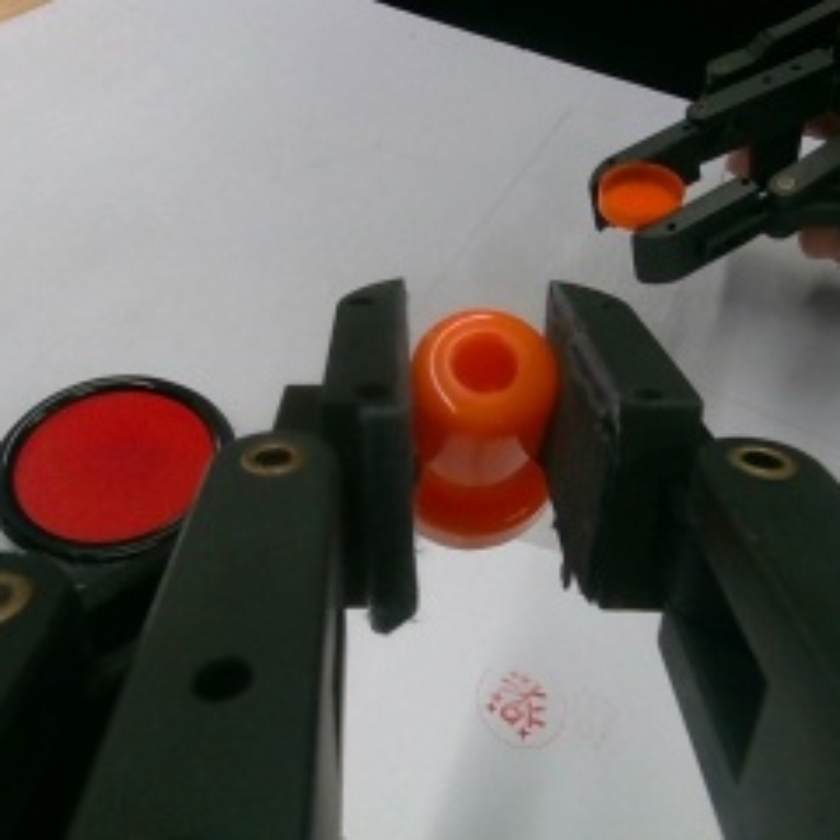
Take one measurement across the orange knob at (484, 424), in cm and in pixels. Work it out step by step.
Real span ~ 3.2 cm
Endpoints: (484, 313), (484, 544)
Span in pixels = 544 - 313 = 231 px
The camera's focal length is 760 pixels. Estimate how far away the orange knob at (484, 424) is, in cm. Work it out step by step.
Distance = focal length * real span / span in pixels = 760 * 3.2 / 231 = 10.5 cm
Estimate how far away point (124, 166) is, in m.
0.34
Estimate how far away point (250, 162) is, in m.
0.35
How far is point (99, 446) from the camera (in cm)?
22.3
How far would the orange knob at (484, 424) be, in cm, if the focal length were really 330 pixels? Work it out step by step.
Distance = focal length * real span / span in pixels = 330 * 3.2 / 231 = 4.6 cm
